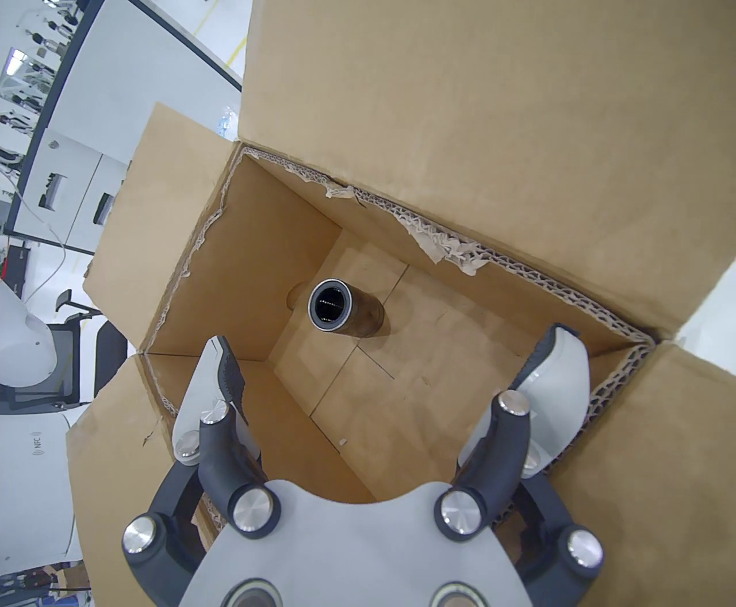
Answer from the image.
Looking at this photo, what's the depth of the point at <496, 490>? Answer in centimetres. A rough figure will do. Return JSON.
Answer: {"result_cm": 6}
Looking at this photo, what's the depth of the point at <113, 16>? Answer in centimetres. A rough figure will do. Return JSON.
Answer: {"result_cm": 55}
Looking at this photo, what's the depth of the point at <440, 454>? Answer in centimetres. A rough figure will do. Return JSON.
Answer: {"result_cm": 26}
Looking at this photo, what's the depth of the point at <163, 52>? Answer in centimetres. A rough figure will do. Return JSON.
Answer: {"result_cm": 65}
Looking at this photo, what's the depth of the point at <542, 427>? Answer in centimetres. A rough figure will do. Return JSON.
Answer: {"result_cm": 8}
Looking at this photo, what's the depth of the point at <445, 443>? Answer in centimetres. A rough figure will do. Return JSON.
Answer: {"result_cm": 26}
